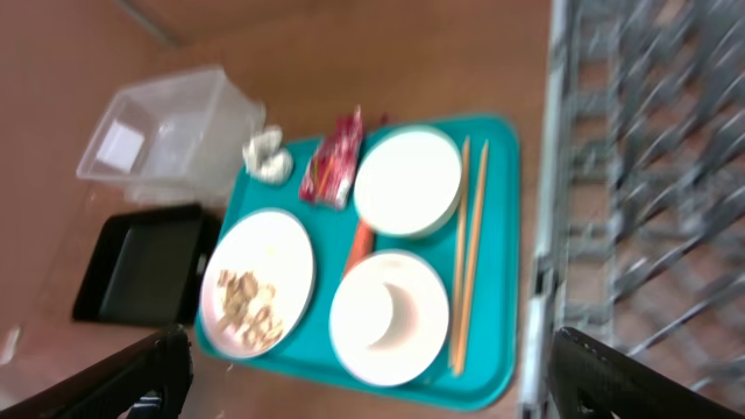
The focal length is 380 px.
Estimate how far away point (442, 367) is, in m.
0.356
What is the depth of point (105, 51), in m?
0.824
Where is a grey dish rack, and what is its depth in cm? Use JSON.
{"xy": [637, 281], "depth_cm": 30.7}
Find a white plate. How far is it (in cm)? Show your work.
Pixel: (387, 364)
Edge pixels: (389, 251), (389, 385)
Size in pixels = 385 - 251 = 134 px
Actual size: about 12.1 cm
Depth = focal length * actual size / size in pixels = 380 * 12.1 / 134 = 34.3 cm
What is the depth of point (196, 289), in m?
0.539
